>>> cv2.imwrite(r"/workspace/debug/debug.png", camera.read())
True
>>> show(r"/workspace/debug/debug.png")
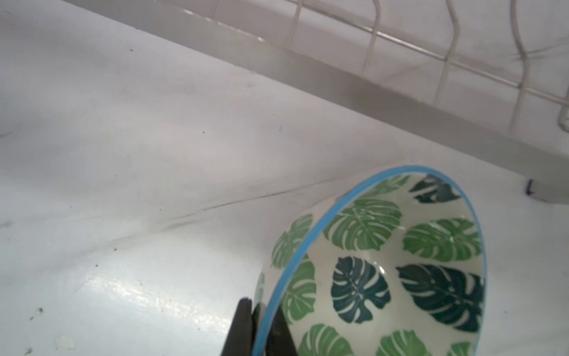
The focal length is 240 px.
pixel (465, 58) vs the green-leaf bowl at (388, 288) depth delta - 30 mm.
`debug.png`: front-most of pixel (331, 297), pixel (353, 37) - Pixel (331, 297).
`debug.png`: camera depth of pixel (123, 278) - 144 mm.
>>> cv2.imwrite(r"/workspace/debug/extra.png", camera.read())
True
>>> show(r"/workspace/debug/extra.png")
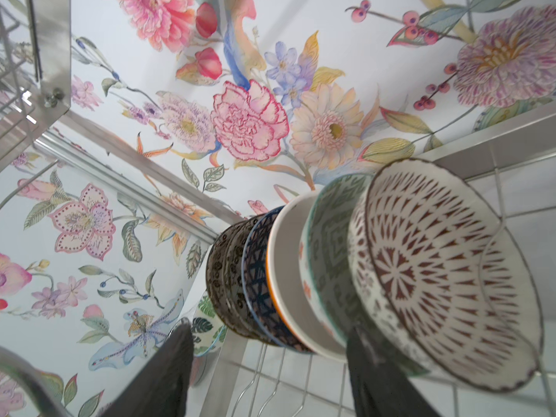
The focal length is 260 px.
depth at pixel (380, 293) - 118 mm.
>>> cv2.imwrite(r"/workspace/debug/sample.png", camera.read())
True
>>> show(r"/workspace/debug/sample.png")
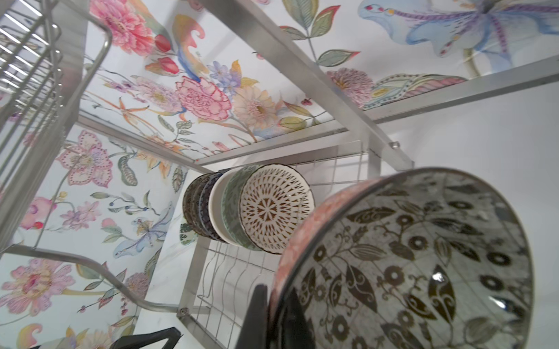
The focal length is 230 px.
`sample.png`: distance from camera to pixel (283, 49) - 151 mm.
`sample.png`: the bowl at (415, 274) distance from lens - 133 mm.
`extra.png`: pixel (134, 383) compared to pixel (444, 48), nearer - Pixel (134, 383).
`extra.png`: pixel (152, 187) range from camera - 673 mm.
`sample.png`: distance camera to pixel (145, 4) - 319 mm.
